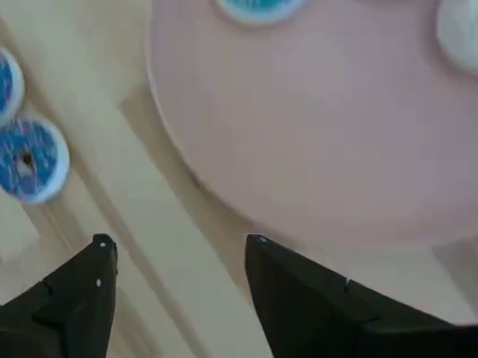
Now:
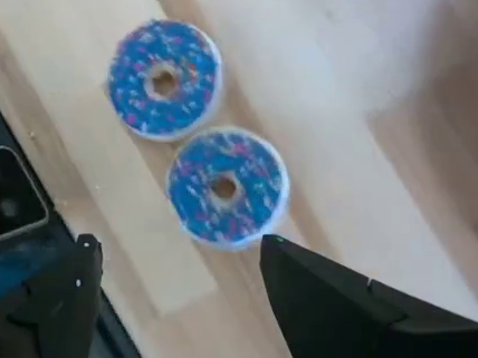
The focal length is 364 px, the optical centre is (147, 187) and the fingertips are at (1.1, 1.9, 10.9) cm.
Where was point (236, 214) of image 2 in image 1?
[31, 176]
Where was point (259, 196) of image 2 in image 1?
[42, 162]
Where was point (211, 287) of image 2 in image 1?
[36, 234]
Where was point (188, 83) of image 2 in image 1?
out of view
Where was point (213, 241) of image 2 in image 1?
[18, 196]
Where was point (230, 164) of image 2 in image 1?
[23, 142]
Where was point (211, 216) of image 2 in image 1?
[14, 178]
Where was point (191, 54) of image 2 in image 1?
out of view
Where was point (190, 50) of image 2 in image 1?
out of view
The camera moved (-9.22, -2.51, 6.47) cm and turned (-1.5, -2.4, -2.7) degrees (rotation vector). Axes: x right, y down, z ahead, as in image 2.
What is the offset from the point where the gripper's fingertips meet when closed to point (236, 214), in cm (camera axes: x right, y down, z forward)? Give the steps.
Match in image 1: (31, 176)
Lens distortion: small
Corrected for the turn = (31, 176) rotated by (1.5, 2.4, 2.7) degrees = (48, 162)
Shift in x = 48 - 236 = -188 px
Pixels from centre = 48 - 147 = -99 px
Depth = (focal length * move right - pixels from centre * move ahead) / shift = (364 * (-9.22) - (-99) * 6.47) / (-188) = (-3356.08 - (-640.53)) / (-188) = -2715.55 / (-188) = 14.4 cm
Right of the camera = (x - centre x) * depth / focal length = (236 - 147) * 14.4 / 364 = 3.5 cm
Down from the camera = (y - centre y) * depth / focal length = (214 - 187) * 14.4 / 364 = 1.1 cm
Offset = (right, down, depth) - fingertips = (3.5, 1.1, 14.4) - (1.1, 1.9, 10.9) = (2.4, -0.8, 3.5) cm
If I closed now, would that point be between the fingertips? no
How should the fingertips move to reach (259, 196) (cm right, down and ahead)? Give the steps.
Match in image 1: (42, 162)
Lens distortion: small
Corrected for the turn = (42, 162) rotated by (1.5, 2.4, 2.7) degrees = (60, 148)
Shift in x = 60 - 259 = -199 px
Pixels from centre = 60 - 147 = -87 px
Depth = (focal length * move right - pixels from centre * move ahead) / shift = (364 * (-9.22) - (-87) * 6.47) / (-199) = (-3356.08 - (-562.89)) / (-199) = -2793.19 / (-199) = 14.0 cm
Right of the camera = (x - centre x) * depth / focal length = (259 - 147) * 14.0 / 364 = 4.3 cm
Down from the camera = (y - centre y) * depth / focal length = (196 - 187) * 14.0 / 364 = 0.3 cm
Offset = (right, down, depth) - fingertips = (4.3, 0.3, 14.0) - (1.1, 1.9, 10.9) = (3.2, -1.6, 3.1) cm
If I closed now, would that point be between the fingertips? no
